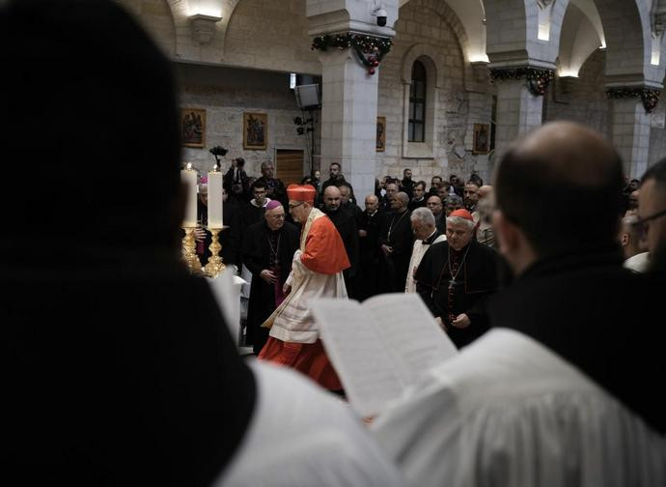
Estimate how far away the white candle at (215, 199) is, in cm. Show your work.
Opposite edges: (215, 170), (215, 229)
True size ≈ 32.3 cm
Size in pixels = 229 − 170 = 59 px
Focal length ≈ 660 px
Distance = focal length × true size ÷ size in pixels = 660 × 32.3 ÷ 59 = 361.3 cm
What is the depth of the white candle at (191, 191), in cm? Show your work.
Opposite edges: (188, 162), (191, 228)
True size ≈ 34.1 cm
Size in pixels = √((191 − 188)² + (228 − 162)²) = 66 px
Distance = focal length × true size ÷ size in pixels = 660 × 34.1 ÷ 66 = 341.0 cm
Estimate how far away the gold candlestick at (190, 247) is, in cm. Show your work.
Opposite edges: (188, 227), (194, 272)
True size ≈ 26.5 cm
Size in pixels = √((194 − 188)² + (272 − 227)²) = 45 px
Distance = focal length × true size ÷ size in pixels = 660 × 26.5 ÷ 45 = 388.7 cm
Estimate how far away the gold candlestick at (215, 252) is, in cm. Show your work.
Opposite edges: (214, 228), (214, 277)
True size ≈ 29.9 cm
Size in pixels = 277 − 228 = 49 px
Distance = focal length × true size ÷ size in pixels = 660 × 29.9 ÷ 49 = 402.7 cm
